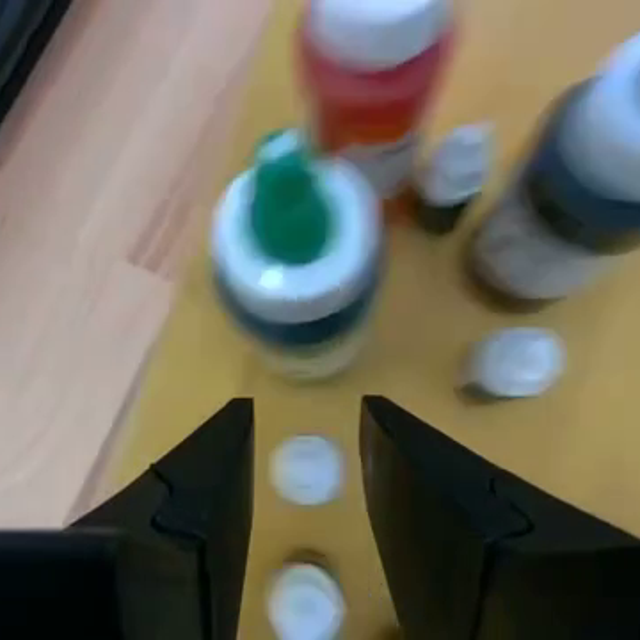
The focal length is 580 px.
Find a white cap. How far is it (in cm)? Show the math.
Position in the image: (370, 34)
Edge pixels: (312, 35), (440, 35)
Size in the image = 440 - 312 = 128 px
Real size ~ 2.5 cm
Distance = focal length * real size / size in the image = 580 * 2.5 / 128 = 11.3 cm
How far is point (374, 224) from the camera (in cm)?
9.7
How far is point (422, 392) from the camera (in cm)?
17.9
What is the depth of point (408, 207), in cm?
18.7
